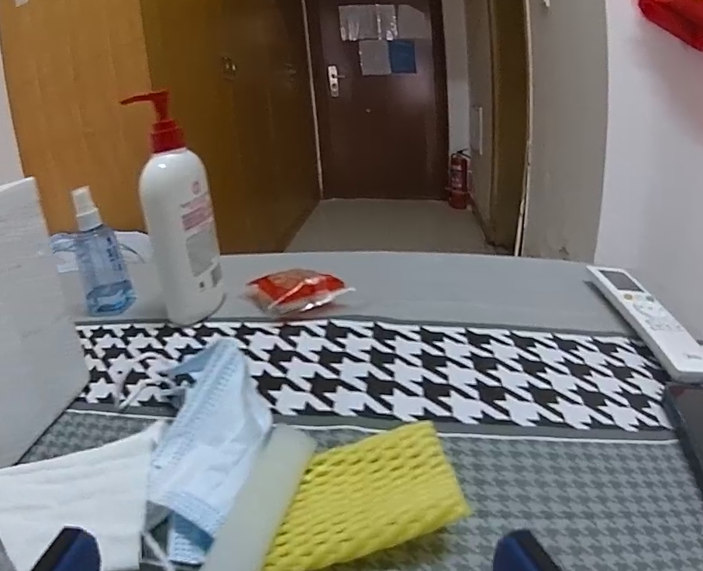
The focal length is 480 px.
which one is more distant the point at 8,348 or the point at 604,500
The point at 8,348

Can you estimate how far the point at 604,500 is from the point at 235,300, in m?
0.345 metres

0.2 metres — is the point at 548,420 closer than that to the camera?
No

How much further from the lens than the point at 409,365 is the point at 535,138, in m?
1.489 metres

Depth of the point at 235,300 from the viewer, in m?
0.432 metres

